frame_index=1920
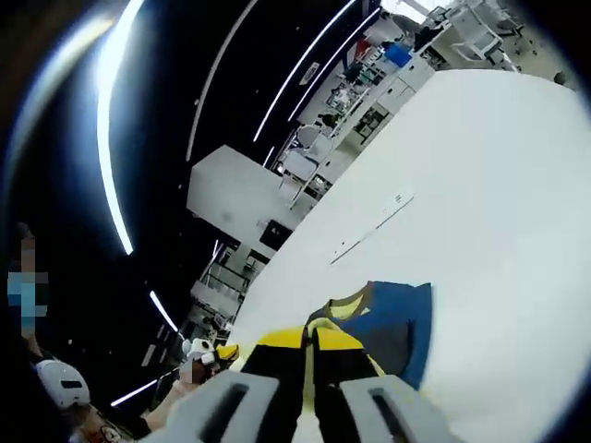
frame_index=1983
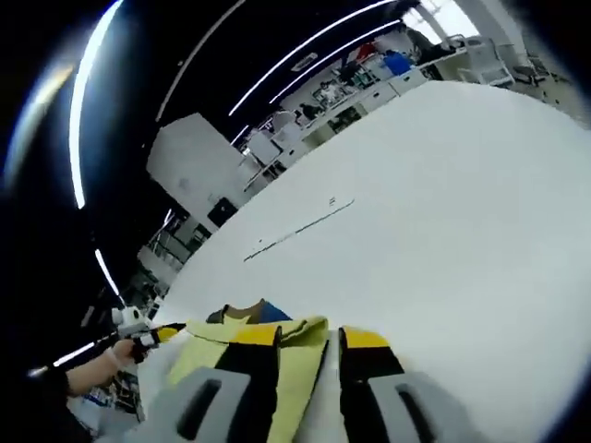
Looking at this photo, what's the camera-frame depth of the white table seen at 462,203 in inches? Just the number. 5.5
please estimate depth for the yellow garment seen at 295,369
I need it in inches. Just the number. 5.5
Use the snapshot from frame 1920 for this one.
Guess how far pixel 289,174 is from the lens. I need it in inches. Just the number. 102.4
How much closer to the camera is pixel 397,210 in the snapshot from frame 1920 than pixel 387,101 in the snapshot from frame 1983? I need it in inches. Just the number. 43.3
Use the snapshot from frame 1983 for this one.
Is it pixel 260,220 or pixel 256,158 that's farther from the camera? pixel 256,158
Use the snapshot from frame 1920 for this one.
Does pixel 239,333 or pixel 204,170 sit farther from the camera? pixel 204,170
